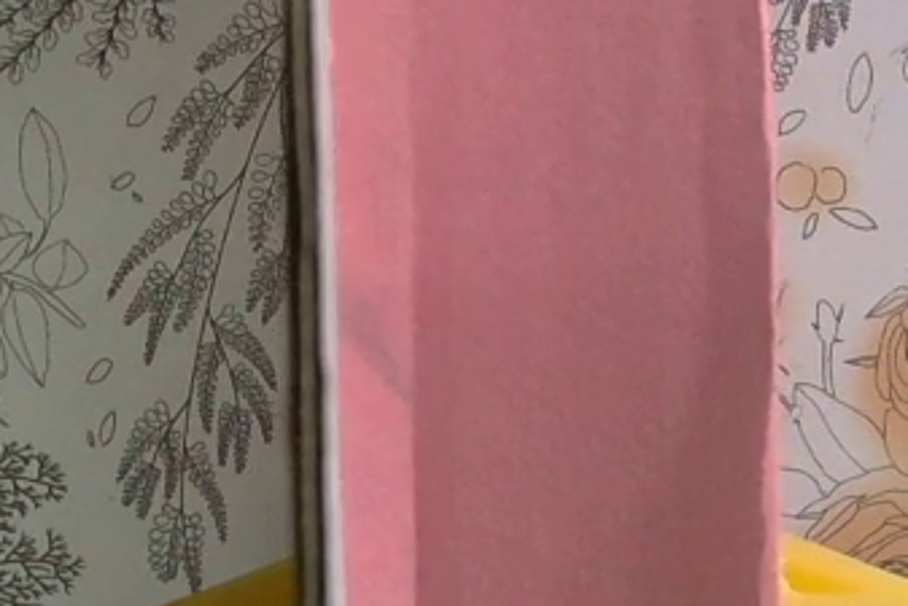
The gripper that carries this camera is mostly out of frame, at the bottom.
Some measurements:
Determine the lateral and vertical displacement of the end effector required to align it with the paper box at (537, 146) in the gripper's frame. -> Left by 0.2 centimetres; up by 4.8 centimetres.
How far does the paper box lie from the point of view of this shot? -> 6.1 centimetres.
